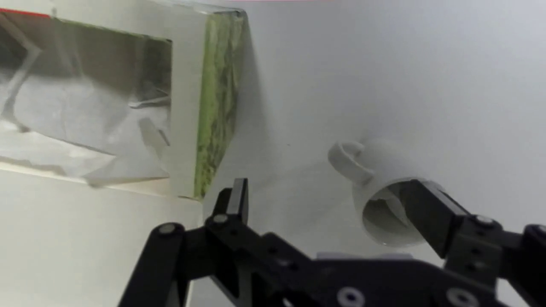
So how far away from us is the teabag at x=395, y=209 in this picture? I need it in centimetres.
27.2 cm or so.
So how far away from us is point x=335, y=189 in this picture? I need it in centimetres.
35.9 cm or so.
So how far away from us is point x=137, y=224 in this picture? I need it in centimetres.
24.8 cm or so.
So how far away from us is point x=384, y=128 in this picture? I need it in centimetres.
32.1 cm or so.
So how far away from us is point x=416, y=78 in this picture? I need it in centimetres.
29.6 cm or so.
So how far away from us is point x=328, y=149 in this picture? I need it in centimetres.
33.6 cm or so.
